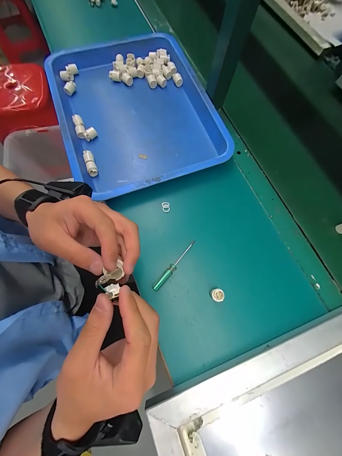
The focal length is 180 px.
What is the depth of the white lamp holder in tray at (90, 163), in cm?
39.7
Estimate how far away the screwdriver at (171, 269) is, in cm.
34.7
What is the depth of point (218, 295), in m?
0.32
